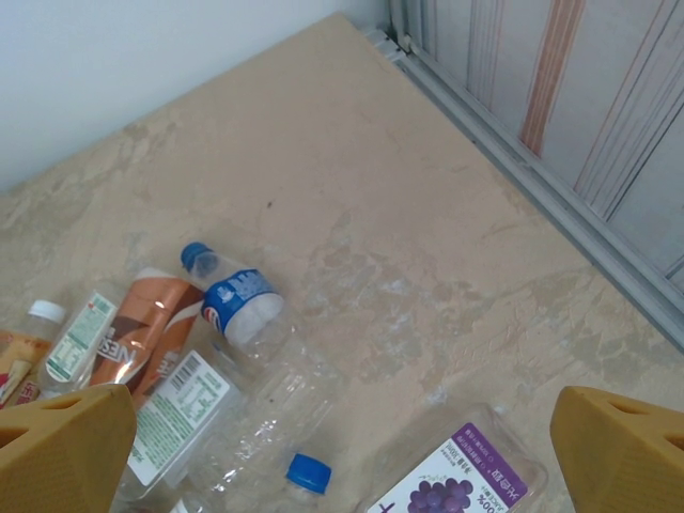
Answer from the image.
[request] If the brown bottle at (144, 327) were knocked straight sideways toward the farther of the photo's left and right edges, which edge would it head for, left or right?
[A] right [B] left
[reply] A
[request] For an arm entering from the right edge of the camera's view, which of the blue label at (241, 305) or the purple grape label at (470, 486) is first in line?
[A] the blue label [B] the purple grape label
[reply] B
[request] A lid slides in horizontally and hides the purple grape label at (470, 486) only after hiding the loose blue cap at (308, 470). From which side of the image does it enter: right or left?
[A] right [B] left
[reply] B
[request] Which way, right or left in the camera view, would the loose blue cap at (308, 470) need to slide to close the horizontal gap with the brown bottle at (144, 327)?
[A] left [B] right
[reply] A
